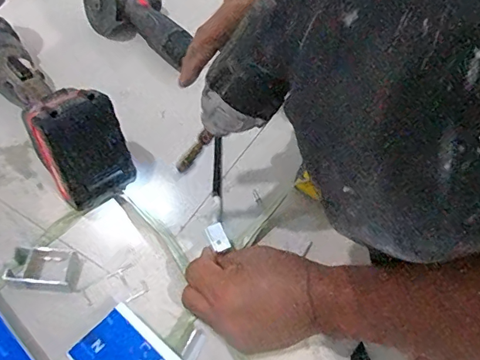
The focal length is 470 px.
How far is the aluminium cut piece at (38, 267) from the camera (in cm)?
45.3
